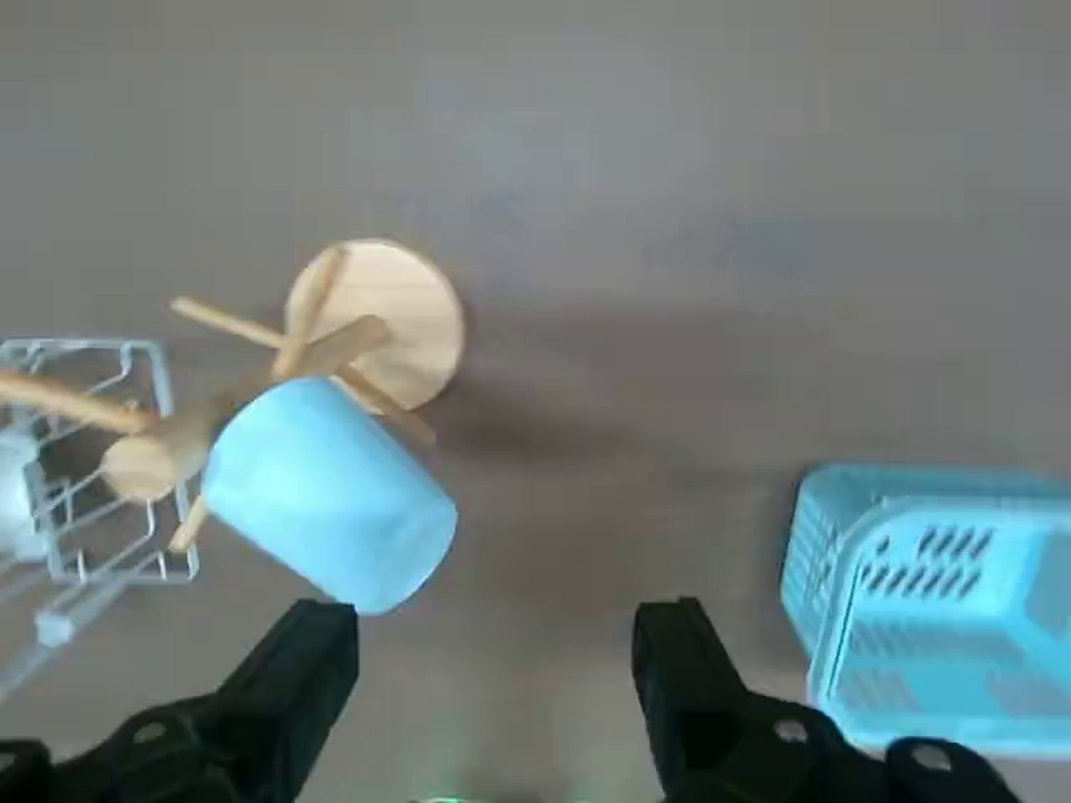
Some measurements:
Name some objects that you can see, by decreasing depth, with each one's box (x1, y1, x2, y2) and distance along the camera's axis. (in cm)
- light blue plastic basket: [781, 463, 1071, 758]; 63.3 cm
- white wire dish rack: [0, 338, 199, 701]; 61.6 cm
- light blue cup: [202, 378, 459, 614]; 25.2 cm

